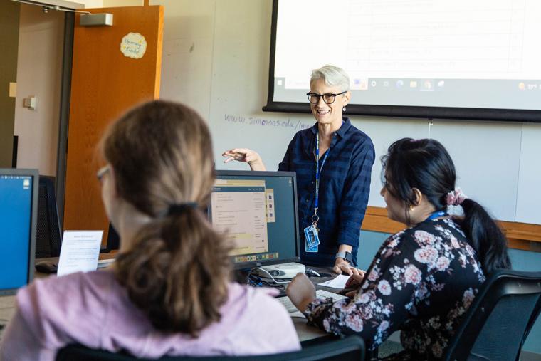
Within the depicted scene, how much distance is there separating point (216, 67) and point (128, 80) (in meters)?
0.65

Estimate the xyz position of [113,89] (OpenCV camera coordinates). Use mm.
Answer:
(-1117, -648, 4348)

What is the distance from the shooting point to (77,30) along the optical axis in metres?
4.52

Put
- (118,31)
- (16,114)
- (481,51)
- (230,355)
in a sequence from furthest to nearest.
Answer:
(16,114), (118,31), (481,51), (230,355)

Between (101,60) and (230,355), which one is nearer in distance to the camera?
(230,355)

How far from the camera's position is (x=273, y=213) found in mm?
2125

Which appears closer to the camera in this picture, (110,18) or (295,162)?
(295,162)

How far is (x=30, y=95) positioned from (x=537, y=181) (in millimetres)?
4212

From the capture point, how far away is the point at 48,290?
0.85 meters

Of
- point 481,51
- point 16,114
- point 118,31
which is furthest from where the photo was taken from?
point 16,114

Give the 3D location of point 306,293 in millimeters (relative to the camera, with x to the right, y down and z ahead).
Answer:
(99, 312, 1688)

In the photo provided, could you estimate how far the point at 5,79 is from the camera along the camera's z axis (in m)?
6.38

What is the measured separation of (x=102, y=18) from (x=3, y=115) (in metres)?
2.70

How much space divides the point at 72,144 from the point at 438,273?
3.61 m

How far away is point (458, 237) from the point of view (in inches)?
62.6

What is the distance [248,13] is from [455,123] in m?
1.55

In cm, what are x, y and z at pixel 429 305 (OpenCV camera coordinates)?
(40, 32, 155)

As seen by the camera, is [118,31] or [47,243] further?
[118,31]

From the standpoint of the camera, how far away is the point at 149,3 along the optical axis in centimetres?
444

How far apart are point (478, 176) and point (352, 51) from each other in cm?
99

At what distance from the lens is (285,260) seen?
84.7 inches

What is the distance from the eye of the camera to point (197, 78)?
4176mm

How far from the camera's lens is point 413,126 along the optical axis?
335cm
